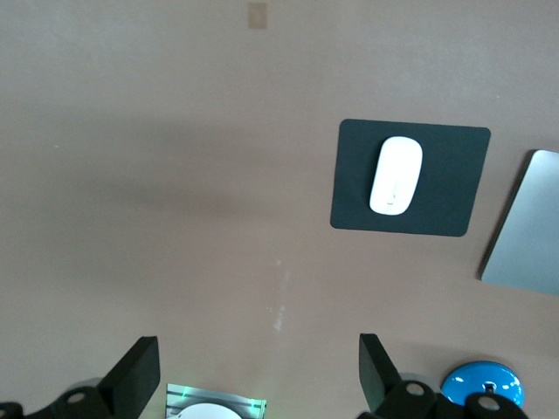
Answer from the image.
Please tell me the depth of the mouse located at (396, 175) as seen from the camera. 46.5 centimetres
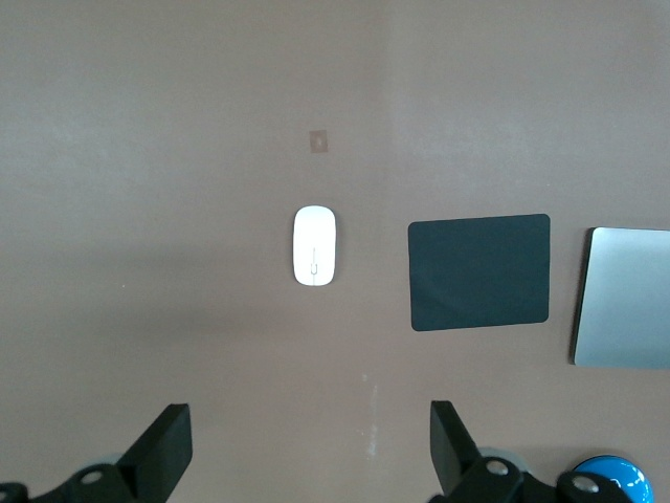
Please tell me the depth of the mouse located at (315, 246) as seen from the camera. 56.9 centimetres
